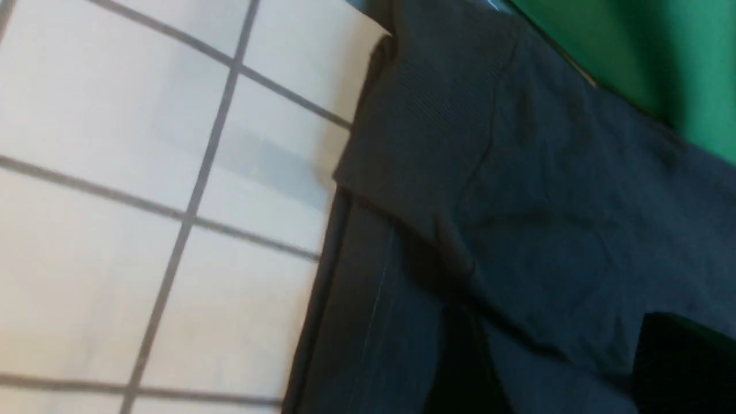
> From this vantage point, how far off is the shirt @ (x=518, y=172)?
Close to 195 millimeters.
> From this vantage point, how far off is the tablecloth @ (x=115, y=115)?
Close to 115 millimeters.
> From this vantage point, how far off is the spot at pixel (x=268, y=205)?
Close to 139 millimeters.
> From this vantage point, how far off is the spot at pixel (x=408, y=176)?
Close to 158 millimeters.
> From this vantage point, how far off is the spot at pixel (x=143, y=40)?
Close to 120 millimeters.
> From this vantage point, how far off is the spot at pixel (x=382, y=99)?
Close to 151 millimeters.
